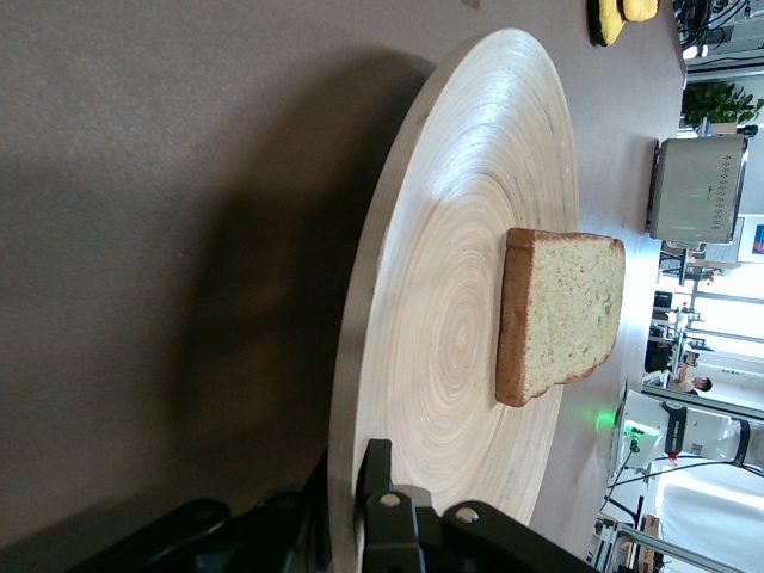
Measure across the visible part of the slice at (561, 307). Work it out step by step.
Actual size ~ 10.6 cm
Opposite edges: (555, 385), (567, 233)
Size in pixels = sqrt((567 - 555)**2 + (385 - 233)**2) = 152 px
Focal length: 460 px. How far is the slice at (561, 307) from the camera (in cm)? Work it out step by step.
Depth = focal length * actual size / size in pixels = 460 * 10.6 / 152 = 32.1 cm
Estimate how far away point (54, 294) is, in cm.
10.3
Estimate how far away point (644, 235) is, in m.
1.121
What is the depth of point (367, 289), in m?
0.125
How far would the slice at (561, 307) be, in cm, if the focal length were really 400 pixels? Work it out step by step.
Depth = focal length * actual size / size in pixels = 400 * 10.6 / 152 = 27.9 cm
